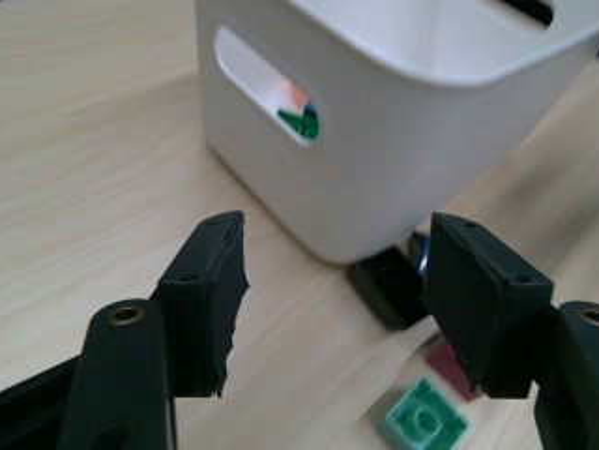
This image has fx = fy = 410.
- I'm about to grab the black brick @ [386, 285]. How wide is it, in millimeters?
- Just about 35 mm.
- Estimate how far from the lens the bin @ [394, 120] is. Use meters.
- Somewhere near 0.159 m.
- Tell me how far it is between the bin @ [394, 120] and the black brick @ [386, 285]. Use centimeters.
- It's about 11.2 cm.
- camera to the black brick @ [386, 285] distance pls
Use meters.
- About 0.240 m.
